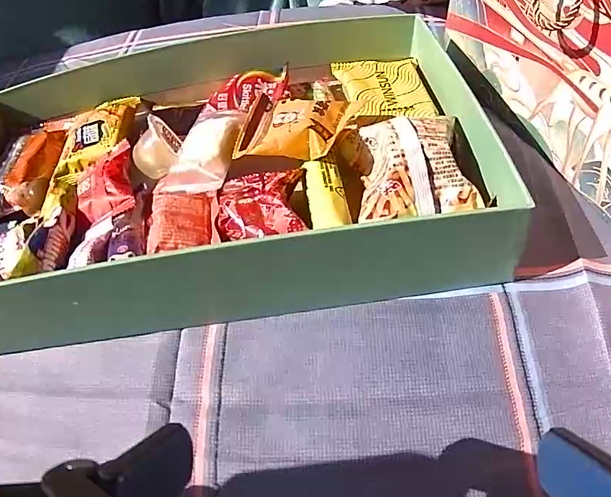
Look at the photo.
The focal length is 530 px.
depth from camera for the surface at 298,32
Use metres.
0.410 m
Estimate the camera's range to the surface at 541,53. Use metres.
0.329 m
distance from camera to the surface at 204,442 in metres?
0.242 m
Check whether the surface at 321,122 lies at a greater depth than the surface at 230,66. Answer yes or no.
no
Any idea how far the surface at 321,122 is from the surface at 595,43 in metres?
0.178 m
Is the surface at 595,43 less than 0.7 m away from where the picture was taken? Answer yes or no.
yes
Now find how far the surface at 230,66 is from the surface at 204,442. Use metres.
0.303 m
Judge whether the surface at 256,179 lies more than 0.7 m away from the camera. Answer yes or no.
no
